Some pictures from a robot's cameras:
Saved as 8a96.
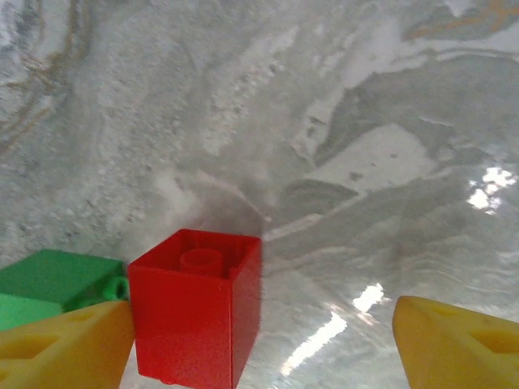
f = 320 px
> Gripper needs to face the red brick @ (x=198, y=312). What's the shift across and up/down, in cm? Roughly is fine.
2 left, 0 up
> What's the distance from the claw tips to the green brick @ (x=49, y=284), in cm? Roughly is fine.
8
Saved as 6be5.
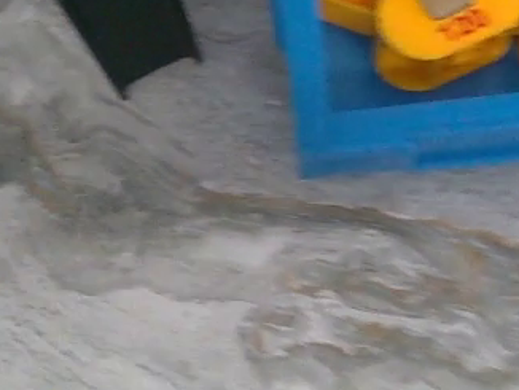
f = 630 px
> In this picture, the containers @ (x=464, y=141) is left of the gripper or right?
right
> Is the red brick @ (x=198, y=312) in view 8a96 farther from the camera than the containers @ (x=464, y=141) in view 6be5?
no
